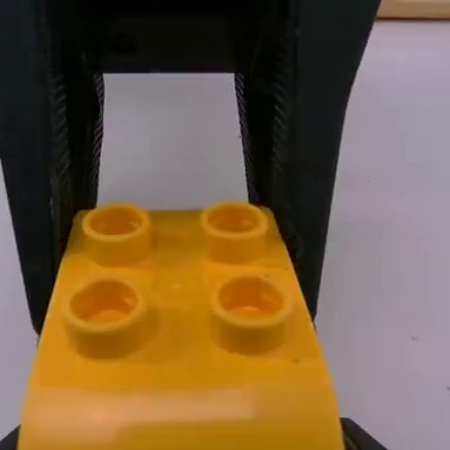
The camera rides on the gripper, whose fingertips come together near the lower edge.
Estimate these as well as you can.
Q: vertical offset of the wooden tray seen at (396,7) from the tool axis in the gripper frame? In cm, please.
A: up 10.6 cm
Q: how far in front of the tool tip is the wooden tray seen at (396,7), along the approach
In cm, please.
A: approx. 32.6 cm
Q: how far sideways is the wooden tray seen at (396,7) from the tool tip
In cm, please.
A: right 15.2 cm
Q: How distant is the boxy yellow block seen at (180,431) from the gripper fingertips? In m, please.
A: approx. 0.052 m
